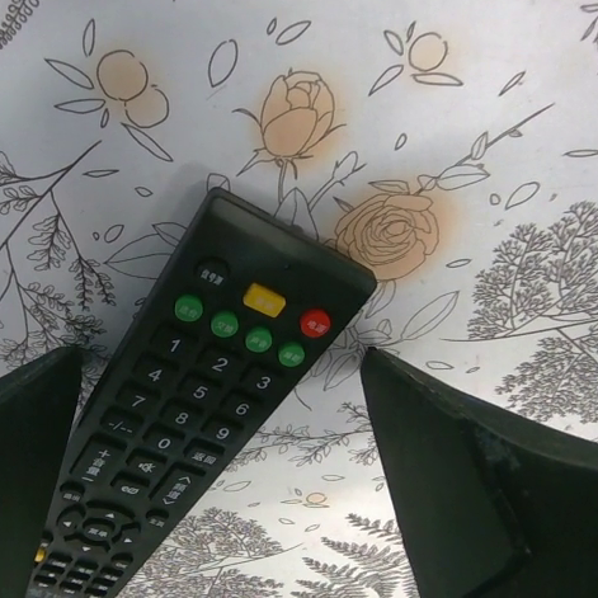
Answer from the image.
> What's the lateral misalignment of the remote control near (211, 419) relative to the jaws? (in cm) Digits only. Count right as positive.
-0.3
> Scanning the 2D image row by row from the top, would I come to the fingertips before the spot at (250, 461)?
yes
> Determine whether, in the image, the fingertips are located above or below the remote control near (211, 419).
above
